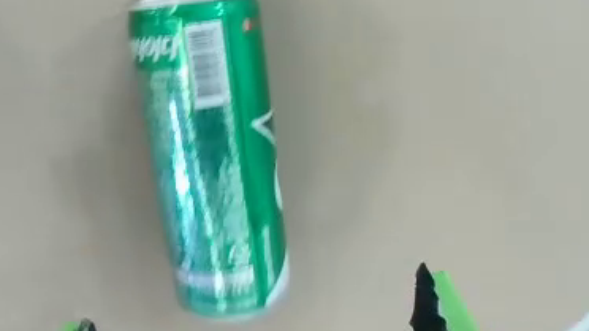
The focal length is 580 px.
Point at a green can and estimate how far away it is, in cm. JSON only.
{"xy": [206, 154], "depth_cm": 21.0}
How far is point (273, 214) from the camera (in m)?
0.228
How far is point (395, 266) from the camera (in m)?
0.290
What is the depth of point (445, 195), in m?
0.282
